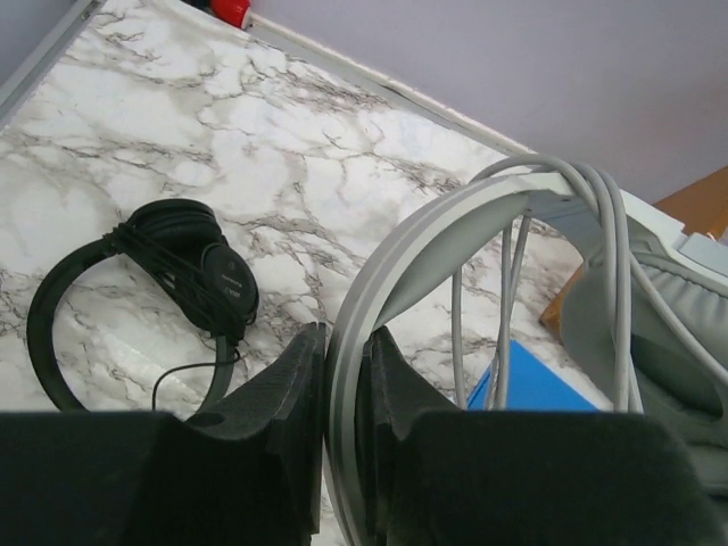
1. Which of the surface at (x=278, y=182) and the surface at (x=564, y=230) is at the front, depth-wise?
The surface at (x=564, y=230).
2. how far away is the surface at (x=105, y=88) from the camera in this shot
42.1 cm.
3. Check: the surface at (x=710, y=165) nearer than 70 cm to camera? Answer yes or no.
Yes.
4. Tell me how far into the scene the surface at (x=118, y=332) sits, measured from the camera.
36.0 cm.
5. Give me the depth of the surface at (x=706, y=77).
41.9 cm.
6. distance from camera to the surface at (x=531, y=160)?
16.1 cm.
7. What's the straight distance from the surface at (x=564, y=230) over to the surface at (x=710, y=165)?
46.6 cm.
